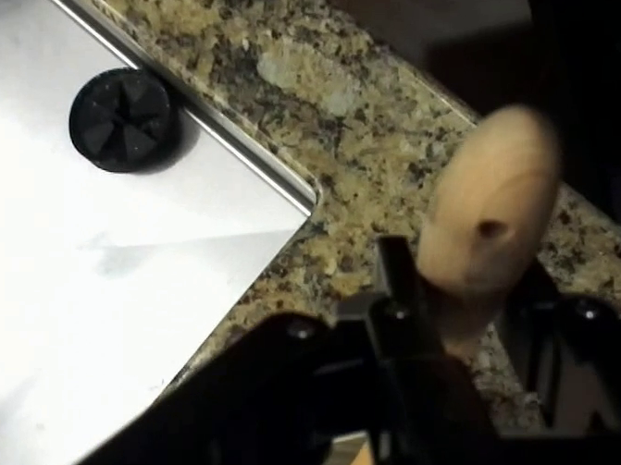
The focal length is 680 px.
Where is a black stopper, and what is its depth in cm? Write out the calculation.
Pixel: (122, 121)
Edges: (74, 146), (169, 98)
Size in pixels = √((169 - 74)² + (146 - 98)²) = 106 px
Actual size ≈ 8.2 cm
Depth = focal length × actual size / size in pixels = 680 × 8.2 / 106 = 52.6 cm
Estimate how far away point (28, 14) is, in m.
0.56
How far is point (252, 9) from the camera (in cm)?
39.4
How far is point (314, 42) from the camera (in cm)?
39.1
